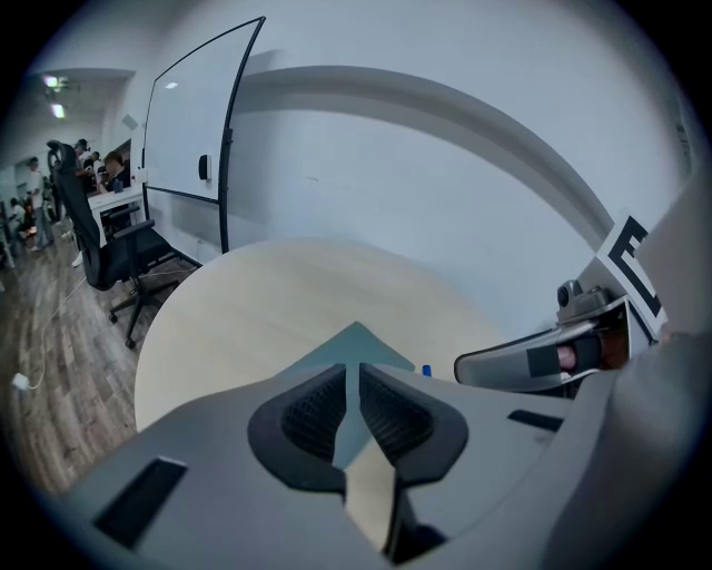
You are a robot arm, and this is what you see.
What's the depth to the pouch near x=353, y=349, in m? 0.317 m from the camera.
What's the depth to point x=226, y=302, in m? 0.322 m from the camera.
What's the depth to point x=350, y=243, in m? 0.850 m from the camera.
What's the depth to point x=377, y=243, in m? 0.903 m from the camera.
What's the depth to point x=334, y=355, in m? 0.293 m from the camera.
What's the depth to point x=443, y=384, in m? 0.068 m from the camera.
